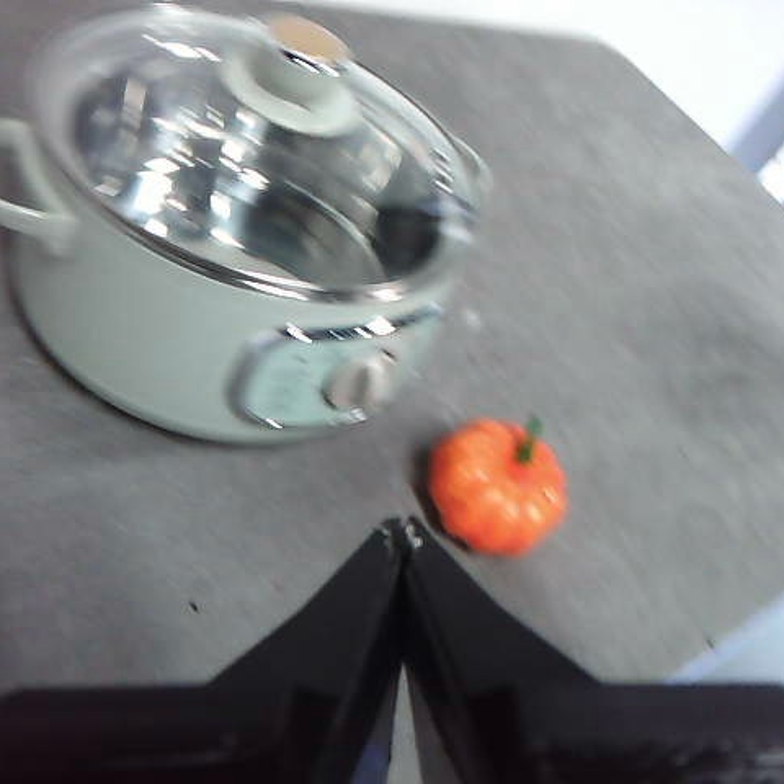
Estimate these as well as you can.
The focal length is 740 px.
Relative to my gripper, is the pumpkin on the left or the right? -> Right
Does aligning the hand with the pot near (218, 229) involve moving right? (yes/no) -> No
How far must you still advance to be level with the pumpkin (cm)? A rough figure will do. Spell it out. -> Twenty-seven centimetres
